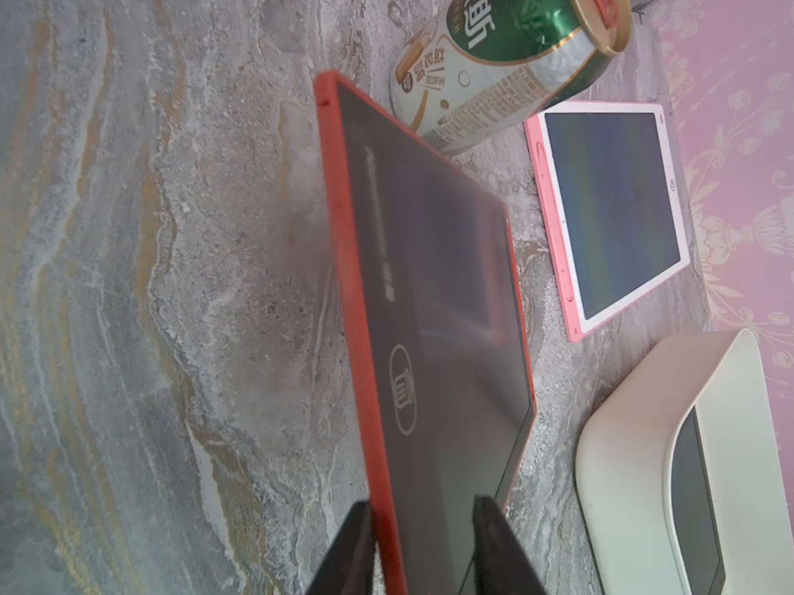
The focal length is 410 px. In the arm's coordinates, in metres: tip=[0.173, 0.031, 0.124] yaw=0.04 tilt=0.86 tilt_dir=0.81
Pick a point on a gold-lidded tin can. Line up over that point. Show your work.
Gold-lidded tin can: pixel (533, 29)
Spot straight below the gripper: (263, 427)
Error right in the picture ≈ 0.068 m
Error up in the picture ≈ 0.151 m
Picture right, in the arm's axes = (cos(yaw), sin(yaw)) = (cos(0.04), sin(0.04)) = (0.999, 0.040)
Picture up, in the arm's axes = (-sin(yaw), cos(yaw)) = (-0.040, 0.999)
Move = error right × picture right + error up × picture up = 0.068 × (0.999, 0.040) + 0.151 × (-0.040, 0.999) = (0.062, 0.154) m
Goal = tip + move = (0.173, 0.031) + (0.062, 0.154) = (0.235, 0.185) m
Distance to move = √(0.062² + 0.154²) = 0.166 m
Lined up already (within 0.02 m)? 0.166 ≥ 0.02, so no
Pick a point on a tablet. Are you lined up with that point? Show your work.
Tablet: pixel (601, 154)
Spot straight below the gripper: (263, 427)
Error right in the picture ≈ 0.309 m
Error up in the picture ≈ 0.194 m
Picture right, in the arm's axes = (cos(yaw), sin(yaw)) = (cos(0.04), sin(0.04)) = (0.999, 0.040)
Picture up, in the arm's axes = (-sin(yaw), cos(yaw)) = (-0.040, 0.999)
Move = error right × picture right + error up × picture up = 0.309 × (0.999, 0.040) + 0.194 × (-0.040, 0.999) = (0.301, 0.206) m
Goal = tip + move = (0.173, 0.031) + (0.301, 0.206) = (0.474, 0.237) m
Distance to move = √(0.301² + 0.206²) = 0.365 m
Lined up (within 0.02 m)? 0.365 ≥ 0.02, so no
